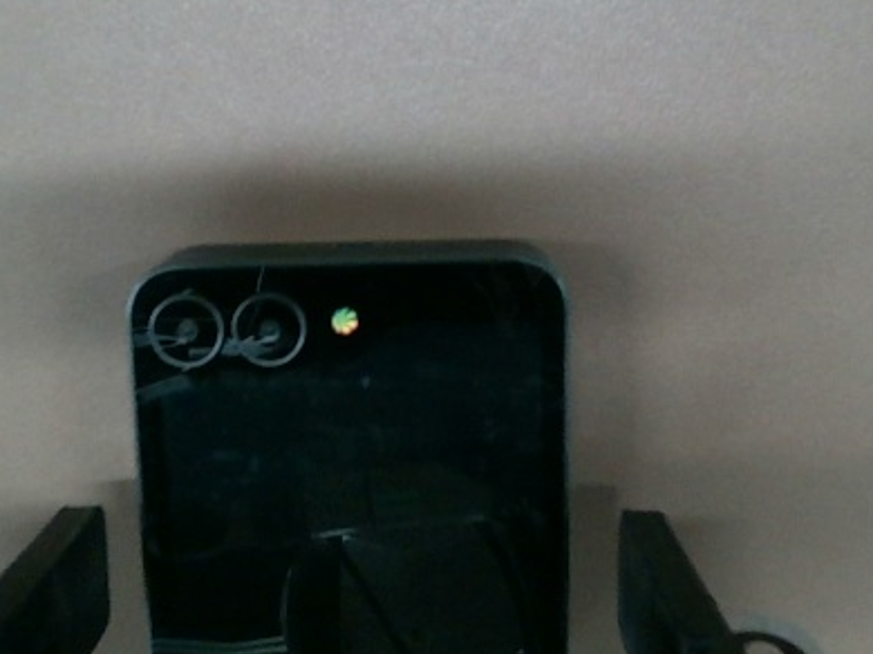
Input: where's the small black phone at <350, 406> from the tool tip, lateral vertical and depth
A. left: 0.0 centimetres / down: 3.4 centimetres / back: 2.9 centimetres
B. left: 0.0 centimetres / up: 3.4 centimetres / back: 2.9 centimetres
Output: B.
